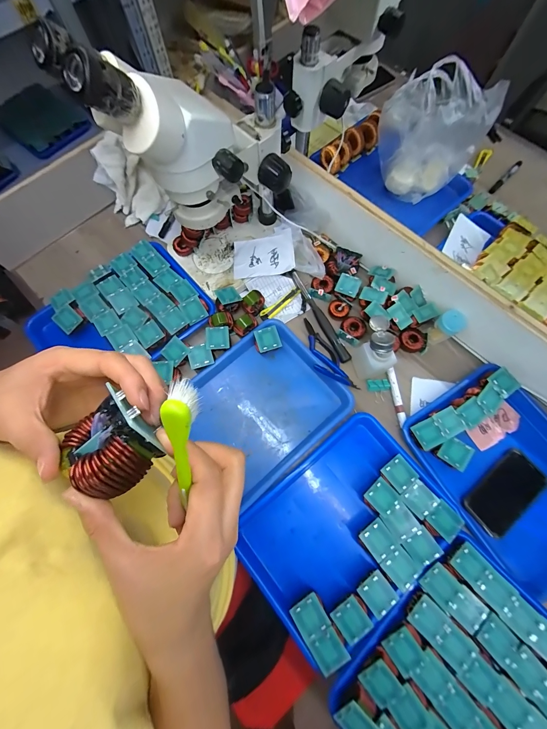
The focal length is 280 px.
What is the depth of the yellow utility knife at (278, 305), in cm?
60.8
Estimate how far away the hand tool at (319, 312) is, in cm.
59.6
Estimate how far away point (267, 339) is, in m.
0.54
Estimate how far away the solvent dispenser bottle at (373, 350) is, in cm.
52.1
